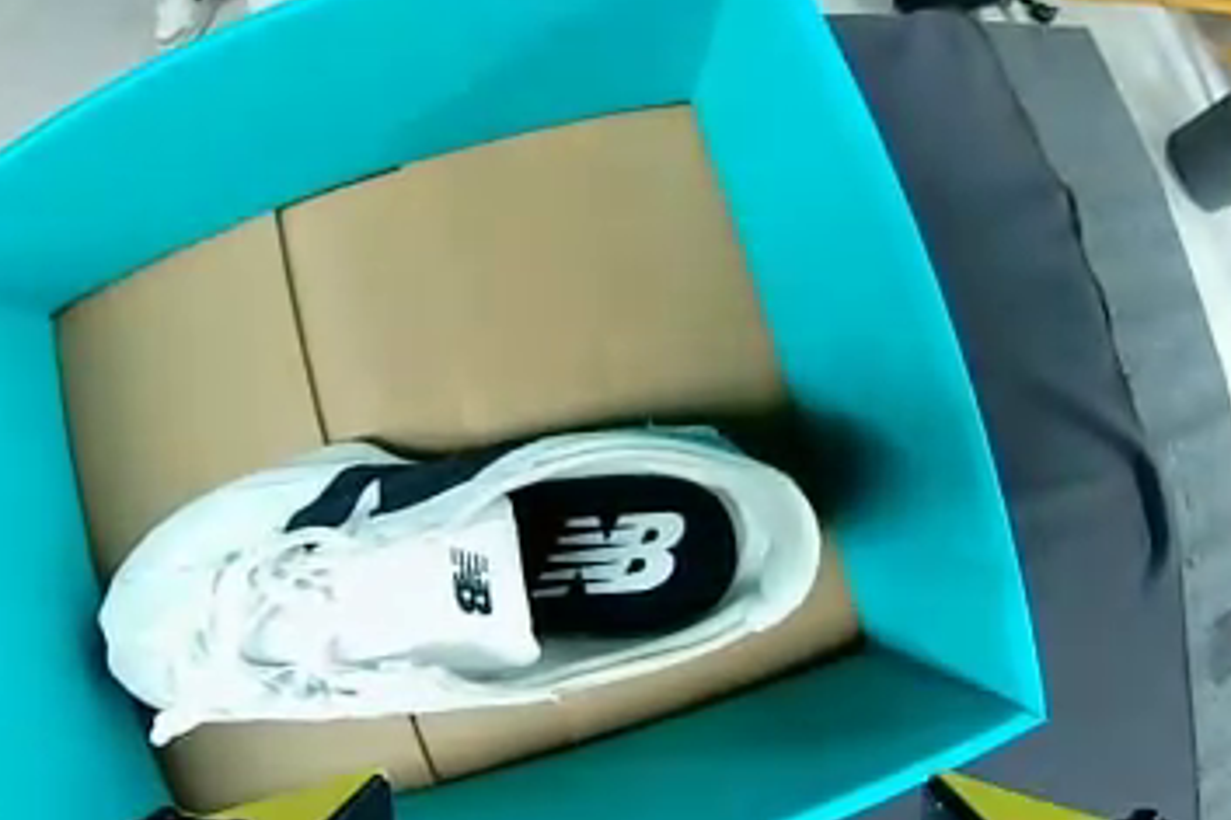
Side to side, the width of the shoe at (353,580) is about 3.2 inches.
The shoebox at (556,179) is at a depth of 12.4 inches.
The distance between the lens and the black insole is 10.9 inches.
